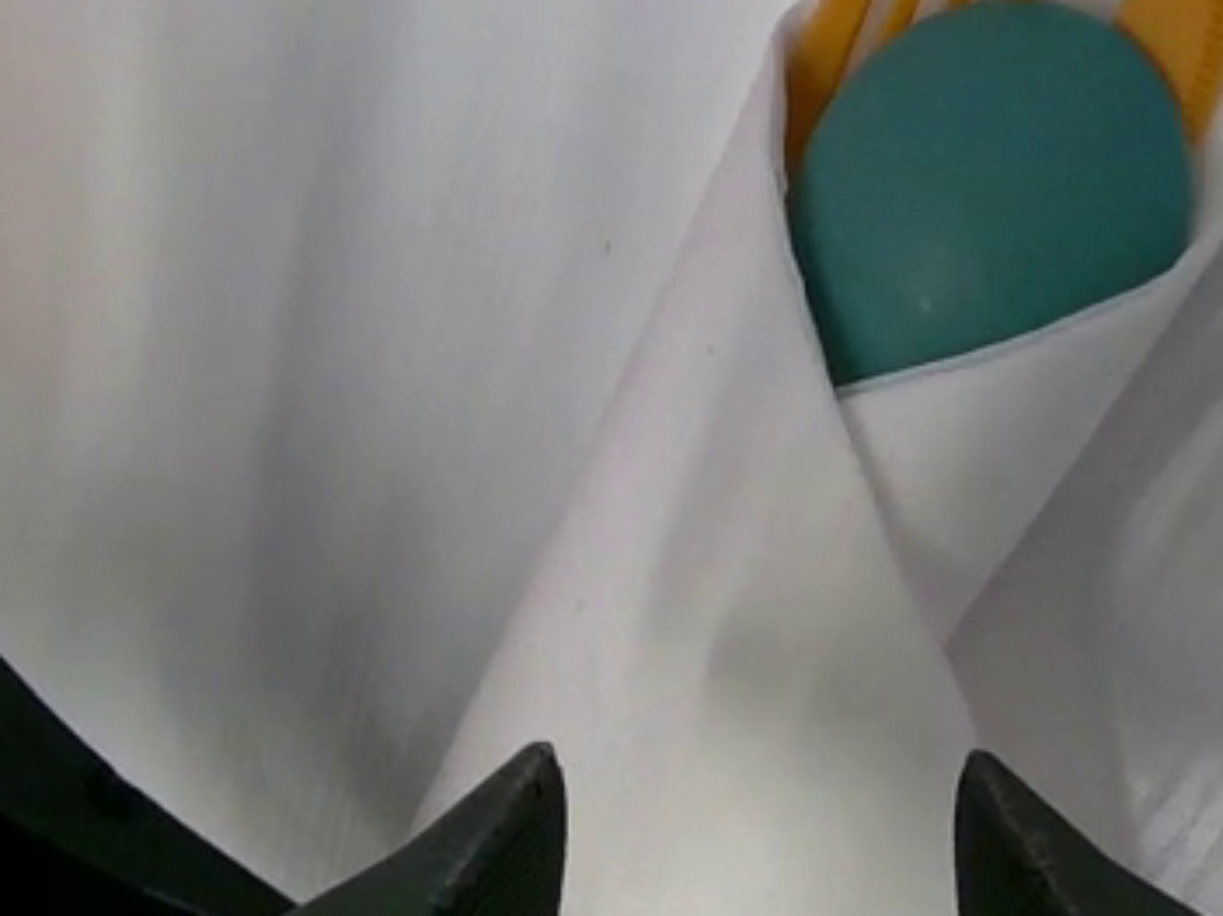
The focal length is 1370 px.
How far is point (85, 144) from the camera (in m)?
0.25
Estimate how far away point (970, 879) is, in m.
0.14
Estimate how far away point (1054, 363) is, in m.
0.15
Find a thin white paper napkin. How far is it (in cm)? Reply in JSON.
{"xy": [782, 677], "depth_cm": 18.6}
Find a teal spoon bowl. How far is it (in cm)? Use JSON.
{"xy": [998, 175], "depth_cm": 14.1}
